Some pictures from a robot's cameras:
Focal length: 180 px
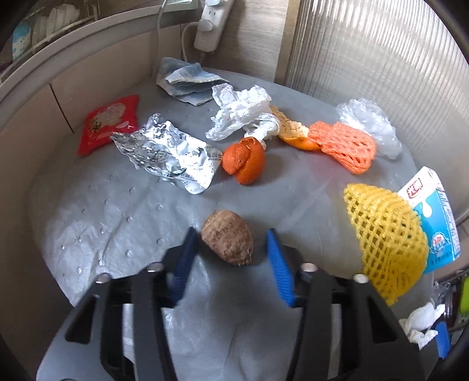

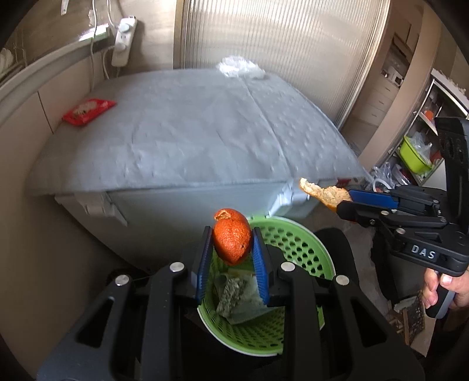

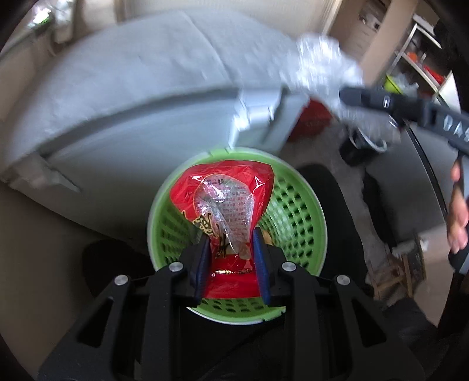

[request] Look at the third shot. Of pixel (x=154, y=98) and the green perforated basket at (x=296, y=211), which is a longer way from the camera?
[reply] The green perforated basket at (x=296, y=211).
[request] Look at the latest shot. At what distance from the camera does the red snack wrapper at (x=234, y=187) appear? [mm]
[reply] 111 mm.
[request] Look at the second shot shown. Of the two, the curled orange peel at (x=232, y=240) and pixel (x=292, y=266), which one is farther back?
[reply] The curled orange peel at (x=232, y=240).
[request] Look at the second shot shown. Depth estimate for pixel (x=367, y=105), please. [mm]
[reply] 2047 mm.
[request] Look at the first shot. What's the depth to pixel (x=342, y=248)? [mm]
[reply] 124 mm.
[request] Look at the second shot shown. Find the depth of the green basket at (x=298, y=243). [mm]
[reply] 369 mm.
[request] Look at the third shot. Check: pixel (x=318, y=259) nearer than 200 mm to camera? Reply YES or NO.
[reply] NO.
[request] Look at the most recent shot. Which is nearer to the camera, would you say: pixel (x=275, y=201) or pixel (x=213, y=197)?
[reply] Pixel (x=213, y=197).
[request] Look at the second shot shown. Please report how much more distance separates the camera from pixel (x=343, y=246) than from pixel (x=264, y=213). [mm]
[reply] 62 mm.
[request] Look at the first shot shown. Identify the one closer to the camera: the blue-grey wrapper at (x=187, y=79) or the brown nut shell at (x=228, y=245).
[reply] The brown nut shell.
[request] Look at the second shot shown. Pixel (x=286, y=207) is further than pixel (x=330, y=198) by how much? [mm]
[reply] 148 mm.
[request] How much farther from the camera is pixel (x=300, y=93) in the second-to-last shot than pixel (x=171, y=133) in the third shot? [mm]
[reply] 198 mm.
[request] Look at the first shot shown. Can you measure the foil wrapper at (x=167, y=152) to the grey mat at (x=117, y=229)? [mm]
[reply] 84 mm.
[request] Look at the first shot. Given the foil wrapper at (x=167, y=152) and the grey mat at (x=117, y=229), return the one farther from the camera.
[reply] The foil wrapper.
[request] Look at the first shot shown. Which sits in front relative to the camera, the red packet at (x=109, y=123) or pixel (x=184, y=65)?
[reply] The red packet at (x=109, y=123).
